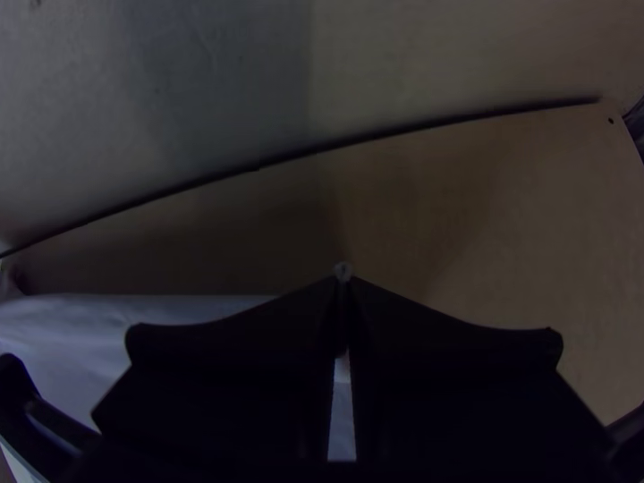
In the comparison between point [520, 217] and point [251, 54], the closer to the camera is point [251, 54].
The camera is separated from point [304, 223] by 0.20 meters.
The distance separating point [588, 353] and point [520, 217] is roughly 0.12 meters.
